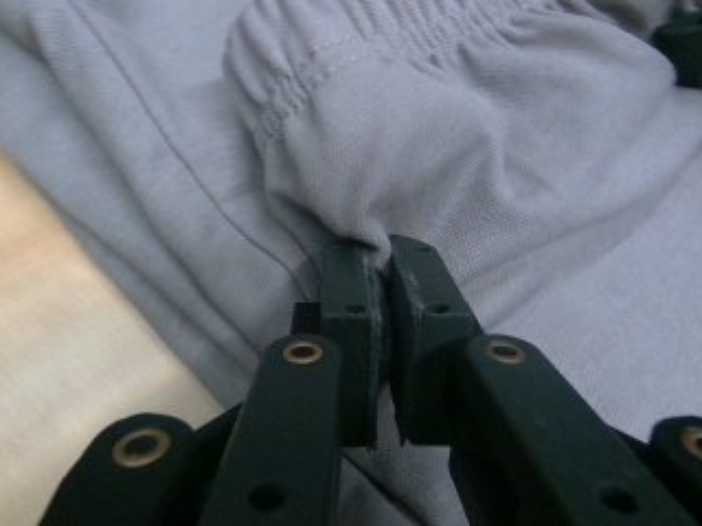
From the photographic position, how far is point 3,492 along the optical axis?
0.296 feet

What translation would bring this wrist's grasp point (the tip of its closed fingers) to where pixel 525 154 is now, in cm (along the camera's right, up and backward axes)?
(3.9, 3.5, -0.8)

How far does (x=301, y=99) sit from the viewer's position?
10.2 centimetres

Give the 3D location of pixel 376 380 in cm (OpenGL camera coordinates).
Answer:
(0.4, -2.0, -8.0)

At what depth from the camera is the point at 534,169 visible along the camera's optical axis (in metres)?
0.118

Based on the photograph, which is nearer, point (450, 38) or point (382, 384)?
point (382, 384)

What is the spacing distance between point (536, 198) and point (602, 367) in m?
0.039

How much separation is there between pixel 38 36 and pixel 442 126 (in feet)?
0.308

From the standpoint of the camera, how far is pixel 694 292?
0.363 ft

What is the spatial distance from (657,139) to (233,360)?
0.126 metres

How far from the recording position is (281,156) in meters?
0.102

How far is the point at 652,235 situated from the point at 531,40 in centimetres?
6.9

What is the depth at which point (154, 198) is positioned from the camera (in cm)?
9.8

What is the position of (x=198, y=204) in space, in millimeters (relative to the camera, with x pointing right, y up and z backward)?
(-32, 12, -99)

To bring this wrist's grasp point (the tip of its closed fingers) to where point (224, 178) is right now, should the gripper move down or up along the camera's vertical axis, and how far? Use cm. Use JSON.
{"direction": "up", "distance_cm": 2.6}

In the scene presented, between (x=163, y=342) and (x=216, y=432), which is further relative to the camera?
(x=163, y=342)

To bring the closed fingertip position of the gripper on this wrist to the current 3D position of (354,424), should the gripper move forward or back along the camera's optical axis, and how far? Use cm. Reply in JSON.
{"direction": "back", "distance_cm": 3.5}

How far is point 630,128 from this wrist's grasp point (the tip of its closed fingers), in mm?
85

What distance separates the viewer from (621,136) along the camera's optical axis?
5.06 inches

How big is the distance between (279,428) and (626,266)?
0.094m

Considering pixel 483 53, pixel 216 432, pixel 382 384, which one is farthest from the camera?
pixel 483 53

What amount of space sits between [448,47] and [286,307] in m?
0.097

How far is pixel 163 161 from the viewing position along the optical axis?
0.101 metres

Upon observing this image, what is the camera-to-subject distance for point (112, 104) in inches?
4.08

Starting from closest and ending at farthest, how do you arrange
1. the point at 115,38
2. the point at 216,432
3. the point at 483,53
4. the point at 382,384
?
the point at 216,432, the point at 382,384, the point at 115,38, the point at 483,53

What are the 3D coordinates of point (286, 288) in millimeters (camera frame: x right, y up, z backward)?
(-13, -5, -95)

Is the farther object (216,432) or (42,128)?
(42,128)
